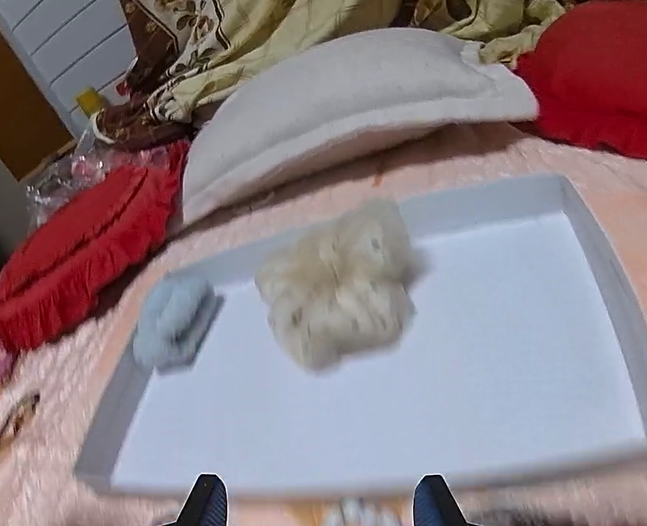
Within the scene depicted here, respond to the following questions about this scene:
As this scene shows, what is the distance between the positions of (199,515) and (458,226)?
280mm

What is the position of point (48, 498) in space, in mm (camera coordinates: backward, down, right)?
(-277, 172, -220)

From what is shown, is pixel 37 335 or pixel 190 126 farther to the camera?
pixel 190 126

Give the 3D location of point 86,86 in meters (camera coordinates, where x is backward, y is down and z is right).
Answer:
(-1.158, -0.560, -0.675)

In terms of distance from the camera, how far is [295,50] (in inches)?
32.28

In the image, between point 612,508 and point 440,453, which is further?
point 440,453

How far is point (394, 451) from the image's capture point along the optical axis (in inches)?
8.16

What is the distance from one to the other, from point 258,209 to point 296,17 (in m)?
0.57

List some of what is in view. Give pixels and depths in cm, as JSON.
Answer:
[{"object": "white tray", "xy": [383, 416], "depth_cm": 22.7}, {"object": "cream scrunchie", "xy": [339, 293], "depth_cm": 26.9}, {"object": "white pillow", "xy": [359, 104], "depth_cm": 41.1}, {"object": "pale blue scrunchie", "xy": [174, 319], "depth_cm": 32.4}]

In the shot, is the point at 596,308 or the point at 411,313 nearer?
the point at 596,308

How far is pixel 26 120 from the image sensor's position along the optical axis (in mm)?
1209

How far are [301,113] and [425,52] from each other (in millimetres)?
139

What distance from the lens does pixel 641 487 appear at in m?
0.14

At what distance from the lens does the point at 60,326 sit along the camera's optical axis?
0.45m

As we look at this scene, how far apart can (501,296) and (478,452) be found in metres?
0.10

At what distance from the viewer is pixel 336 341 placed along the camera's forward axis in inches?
10.07

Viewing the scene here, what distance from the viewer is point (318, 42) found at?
770mm

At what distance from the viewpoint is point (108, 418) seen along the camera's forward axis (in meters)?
0.29
